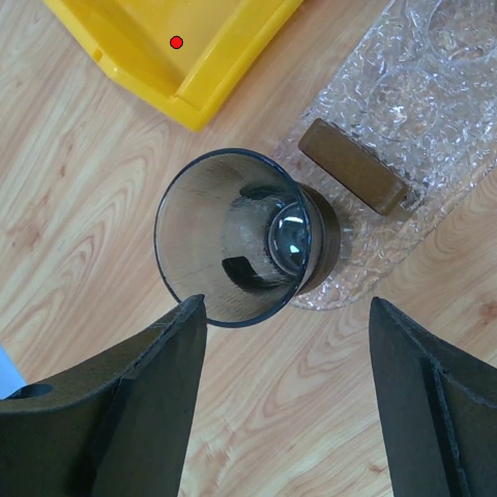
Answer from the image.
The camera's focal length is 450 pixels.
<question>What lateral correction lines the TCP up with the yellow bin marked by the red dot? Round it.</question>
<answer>left 9 centimetres</answer>
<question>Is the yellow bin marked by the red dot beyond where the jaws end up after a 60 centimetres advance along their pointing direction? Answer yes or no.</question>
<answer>no</answer>
